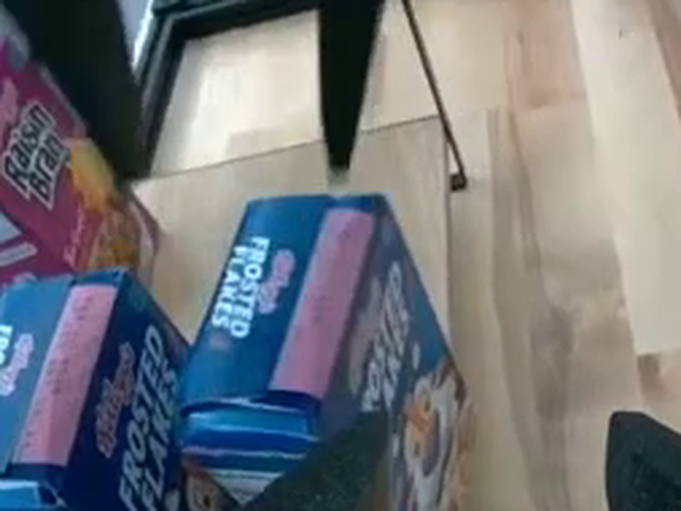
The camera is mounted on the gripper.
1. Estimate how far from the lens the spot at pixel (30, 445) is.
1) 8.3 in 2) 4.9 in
1) 8.3 in
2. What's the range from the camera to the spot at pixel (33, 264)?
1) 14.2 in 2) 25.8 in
1) 14.2 in
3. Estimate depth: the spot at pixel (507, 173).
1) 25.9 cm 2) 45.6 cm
2) 45.6 cm
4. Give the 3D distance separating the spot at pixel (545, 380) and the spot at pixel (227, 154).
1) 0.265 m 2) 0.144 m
1) 0.265 m
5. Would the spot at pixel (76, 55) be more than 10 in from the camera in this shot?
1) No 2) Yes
1) No
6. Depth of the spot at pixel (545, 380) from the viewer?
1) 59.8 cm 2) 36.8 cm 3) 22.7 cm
2) 36.8 cm
